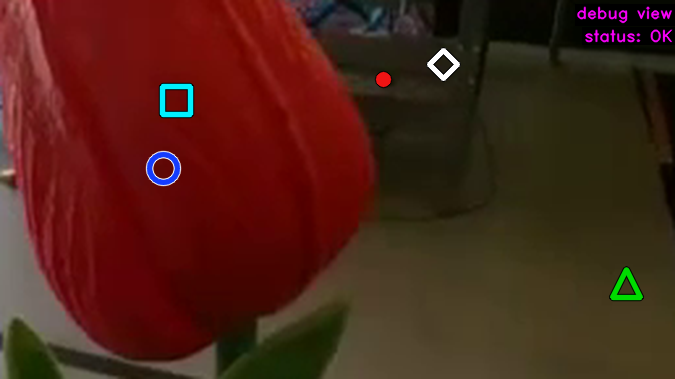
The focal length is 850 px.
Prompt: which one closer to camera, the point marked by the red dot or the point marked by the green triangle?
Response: The point marked by the green triangle, I think.

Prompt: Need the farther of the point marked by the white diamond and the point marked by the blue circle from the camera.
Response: The point marked by the white diamond is the more distant one.

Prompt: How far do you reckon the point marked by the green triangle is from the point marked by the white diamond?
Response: Around 0.97 m, point to point.

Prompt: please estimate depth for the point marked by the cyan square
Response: The camera is 0.09 m from the point marked by the cyan square.

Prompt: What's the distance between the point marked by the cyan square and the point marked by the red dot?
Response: Looks like 3.44 m.

